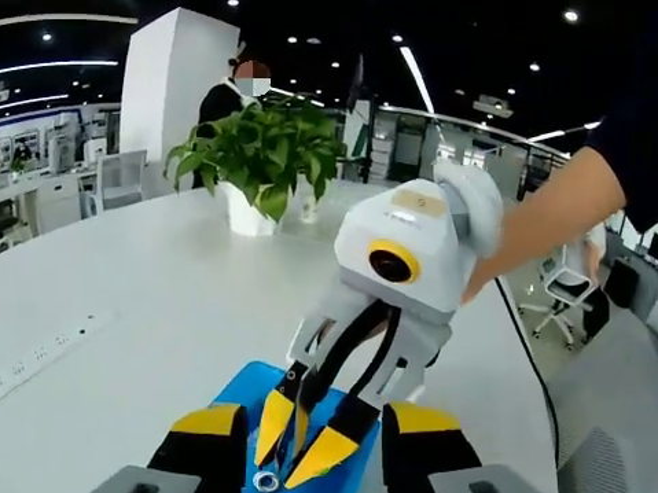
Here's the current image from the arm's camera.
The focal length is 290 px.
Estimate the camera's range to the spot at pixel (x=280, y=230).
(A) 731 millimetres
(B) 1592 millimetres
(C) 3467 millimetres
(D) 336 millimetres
A
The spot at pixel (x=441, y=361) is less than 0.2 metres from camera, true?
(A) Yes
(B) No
B
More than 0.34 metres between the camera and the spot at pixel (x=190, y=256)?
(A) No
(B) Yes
B
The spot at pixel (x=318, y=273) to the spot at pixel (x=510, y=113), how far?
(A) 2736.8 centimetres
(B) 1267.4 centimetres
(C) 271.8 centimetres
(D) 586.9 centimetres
D
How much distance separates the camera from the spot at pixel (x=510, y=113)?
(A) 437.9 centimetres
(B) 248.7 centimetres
A
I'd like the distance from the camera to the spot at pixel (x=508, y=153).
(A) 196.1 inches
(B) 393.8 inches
A
